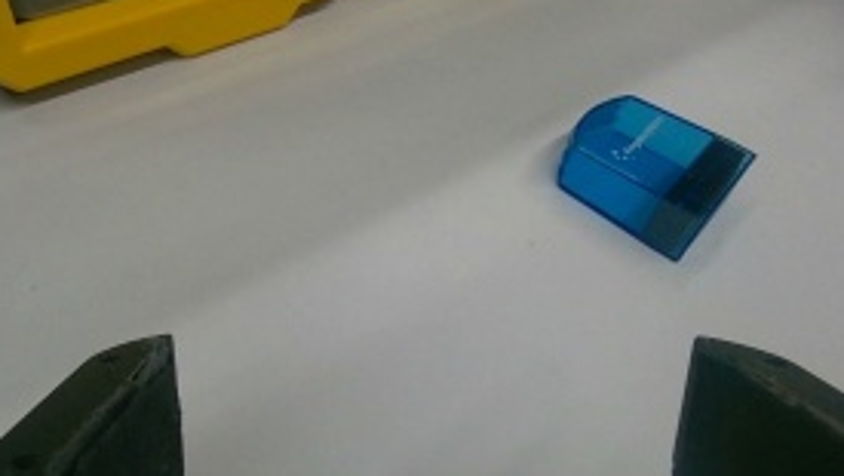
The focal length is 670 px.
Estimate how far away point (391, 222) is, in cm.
23.6
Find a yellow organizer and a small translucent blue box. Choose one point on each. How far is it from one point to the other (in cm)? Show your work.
Yellow organizer: pixel (191, 16), depth ≈ 26.6 cm
Small translucent blue box: pixel (655, 170), depth ≈ 23.9 cm
Gap across the image ≈ 18.7 cm
Depth gap = 26.6 - 23.9 = 2.7 cm
Distance = sqrt(gap across the image^2 + depth gap^2) = sqrt(18.7^2 + 2.7^2) = 18.9 cm
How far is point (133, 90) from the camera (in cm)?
26.5
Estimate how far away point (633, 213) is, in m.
0.239
